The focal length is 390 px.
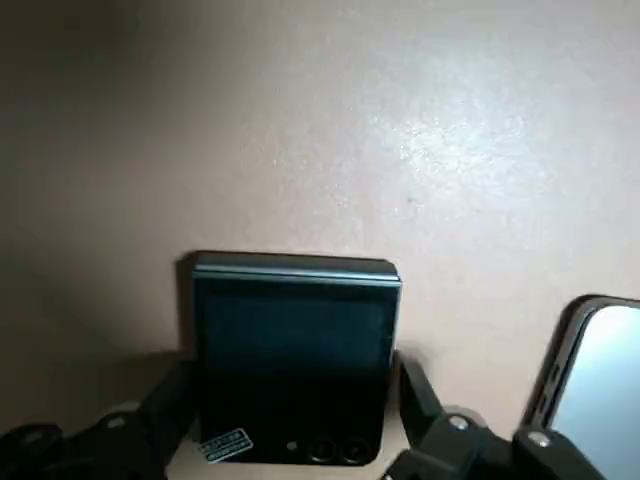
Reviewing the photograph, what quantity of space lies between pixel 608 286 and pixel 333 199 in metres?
0.114

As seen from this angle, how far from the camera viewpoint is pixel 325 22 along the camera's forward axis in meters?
0.124

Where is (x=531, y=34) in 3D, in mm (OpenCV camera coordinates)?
(69, -69, 126)

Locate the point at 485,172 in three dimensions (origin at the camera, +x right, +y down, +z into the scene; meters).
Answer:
(0.059, -0.026, 0.138)

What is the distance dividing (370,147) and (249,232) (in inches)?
2.08

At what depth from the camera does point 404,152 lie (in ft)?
0.445

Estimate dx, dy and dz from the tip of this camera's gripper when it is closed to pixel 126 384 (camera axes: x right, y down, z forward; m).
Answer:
(-0.072, 0.007, 0.003)

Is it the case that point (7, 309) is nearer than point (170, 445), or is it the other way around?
point (170, 445)

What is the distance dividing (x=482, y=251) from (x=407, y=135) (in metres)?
0.052

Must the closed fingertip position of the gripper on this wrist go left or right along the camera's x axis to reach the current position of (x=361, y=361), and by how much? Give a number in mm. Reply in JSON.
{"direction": "right", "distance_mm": 23}

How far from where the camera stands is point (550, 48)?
5.00 inches

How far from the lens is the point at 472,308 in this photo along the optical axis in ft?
0.499

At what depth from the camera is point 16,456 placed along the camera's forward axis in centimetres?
8.7

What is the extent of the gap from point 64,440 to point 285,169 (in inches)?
3.99

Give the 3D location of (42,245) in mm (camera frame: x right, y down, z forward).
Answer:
(-103, 0, 142)

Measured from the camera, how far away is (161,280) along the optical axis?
0.147 meters

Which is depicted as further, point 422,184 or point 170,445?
point 422,184

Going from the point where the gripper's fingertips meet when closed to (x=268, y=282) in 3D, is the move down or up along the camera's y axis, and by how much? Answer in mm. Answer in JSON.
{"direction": "up", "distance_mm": 38}

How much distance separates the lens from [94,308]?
0.150m

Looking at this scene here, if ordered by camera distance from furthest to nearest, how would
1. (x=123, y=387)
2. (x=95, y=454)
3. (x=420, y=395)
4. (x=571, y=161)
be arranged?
(x=123, y=387)
(x=571, y=161)
(x=420, y=395)
(x=95, y=454)

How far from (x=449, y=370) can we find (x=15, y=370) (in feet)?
0.581

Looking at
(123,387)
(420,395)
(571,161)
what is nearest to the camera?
(420,395)

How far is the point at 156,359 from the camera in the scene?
0.156 metres

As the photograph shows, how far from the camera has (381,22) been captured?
0.407 ft

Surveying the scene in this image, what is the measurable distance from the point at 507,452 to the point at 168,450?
0.314ft

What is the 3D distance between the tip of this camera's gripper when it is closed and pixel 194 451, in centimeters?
6.1

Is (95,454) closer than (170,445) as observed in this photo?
Yes
